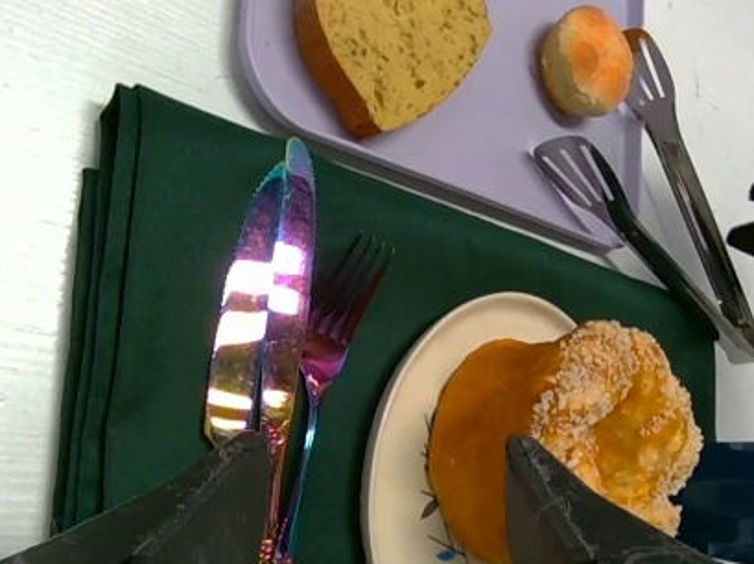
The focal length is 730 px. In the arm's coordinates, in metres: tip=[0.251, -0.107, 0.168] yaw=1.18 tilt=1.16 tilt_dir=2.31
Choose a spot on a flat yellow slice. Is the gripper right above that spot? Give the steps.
Flat yellow slice: pixel (388, 13)
Going straight down, the gripper lands at: (112, 446)
Offset right in the picture ~ 0.108 m
Offset up in the picture ~ 0.197 m
Picture right, in the arm's axes = (cos(yaw), sin(yaw)) = (cos(1.18), sin(1.18)) = (0.381, 0.925)
Picture up, in the arm's axes = (-sin(yaw), cos(yaw)) = (-0.925, 0.381)
Move = offset right * picture right + offset up * picture up = 0.108 * (0.381, 0.925) + 0.197 * (-0.925, 0.381) = (-0.141, 0.175) m
New position = tip + move = (0.251, -0.107) + (-0.141, 0.175) = (0.110, 0.068) m
Length of the move = sqrt((-0.141)**2 + 0.175**2) = 0.225 m
Lined up (within 0.02 m)? 0.225 >= 0.02, so no
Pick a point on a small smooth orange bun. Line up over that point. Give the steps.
Small smooth orange bun: pixel (585, 58)
Going straight down, the gripper lands at: (112, 446)
Offset right in the picture ~ 0.255 m
Offset up in the picture ~ 0.227 m
Picture right, in the arm's axes = (cos(yaw), sin(yaw)) = (cos(1.18), sin(1.18)) = (0.381, 0.925)
Picture up, in the arm's axes = (-sin(yaw), cos(yaw)) = (-0.925, 0.381)
Move = offset right * picture right + offset up * picture up = 0.255 * (0.381, 0.925) + 0.227 * (-0.925, 0.381) = (-0.113, 0.322) m
New position = tip + move = (0.251, -0.107) + (-0.113, 0.322) = (0.138, 0.215) m
Length of the move = sqrt((-0.113)**2 + 0.322**2) = 0.341 m
Lined up to begin with (within 0.02 m)? 0.341 >= 0.02, so no
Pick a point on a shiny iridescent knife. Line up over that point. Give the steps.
Shiny iridescent knife: pixel (257, 317)
Going straight down, the gripper lands at: (112, 446)
Offset right in the picture ~ 0.055 m
Offset up in the picture ~ 0.052 m
Picture right, in the arm's axes = (cos(yaw), sin(yaw)) = (cos(1.18), sin(1.18)) = (0.381, 0.925)
Picture up, in the arm's axes = (-sin(yaw), cos(yaw)) = (-0.925, 0.381)
Move = offset right * picture right + offset up * picture up = 0.055 * (0.381, 0.925) + 0.052 * (-0.925, 0.381) = (-0.027, 0.071) m
New position = tip + move = (0.251, -0.107) + (-0.027, 0.071) = (0.224, -0.036) m
Length of the move = sqrt((-0.027)**2 + 0.071**2) = 0.076 m
Lined up to begin with (within 0.02 m)? 0.076 >= 0.02, so no
